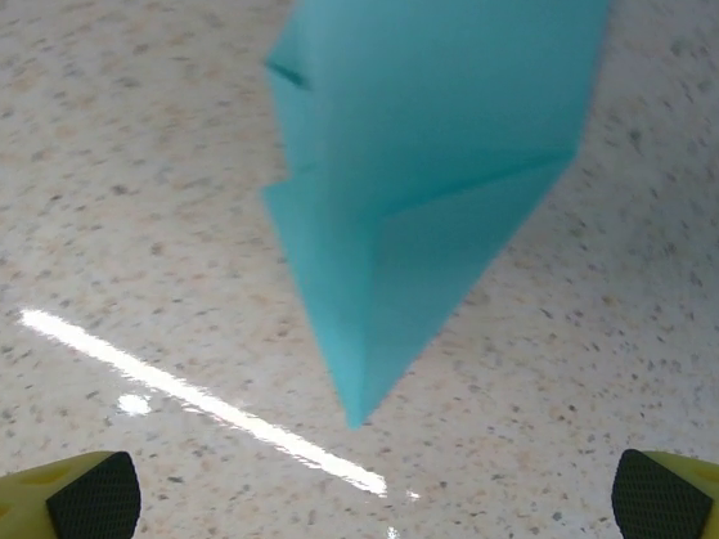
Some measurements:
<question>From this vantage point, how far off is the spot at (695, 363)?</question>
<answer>roughly 18.2 cm</answer>
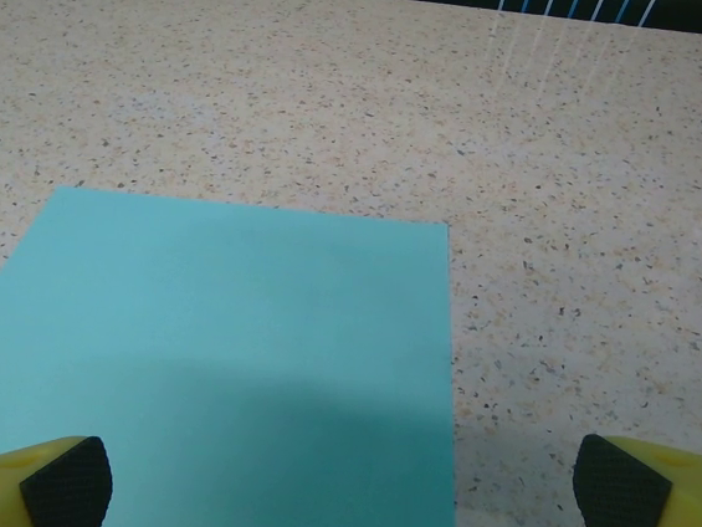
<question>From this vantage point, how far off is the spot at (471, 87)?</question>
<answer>roughly 31.2 cm</answer>
